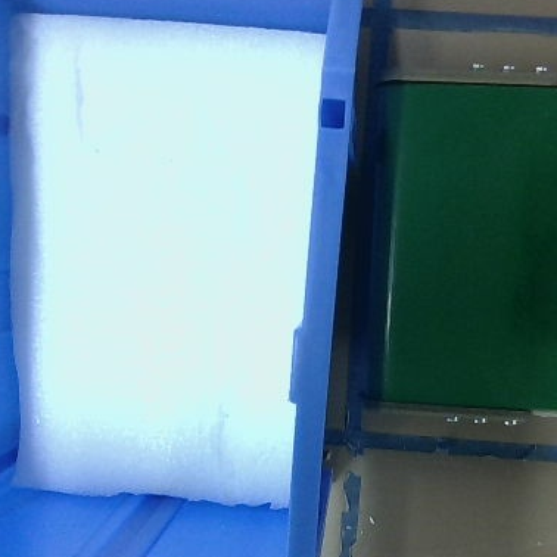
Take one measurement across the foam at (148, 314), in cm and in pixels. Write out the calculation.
Physical span ≈ 25.4 cm
Edge pixels: (136, 493), (169, 22)
Span in the image = sqrt((169 - 136)^2 + (493 - 22)^2) = 472 px
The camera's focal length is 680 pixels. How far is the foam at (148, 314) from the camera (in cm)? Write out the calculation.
Depth = focal length * physical span / span in the image = 680 * 25.4 / 472 = 36.6 cm
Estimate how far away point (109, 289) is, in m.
0.370
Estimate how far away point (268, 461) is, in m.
0.380
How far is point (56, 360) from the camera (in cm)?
37.7
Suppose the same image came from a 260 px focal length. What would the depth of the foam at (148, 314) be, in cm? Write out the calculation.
Depth = focal length * physical span / span in the image = 260 * 25.4 / 472 = 14.0 cm
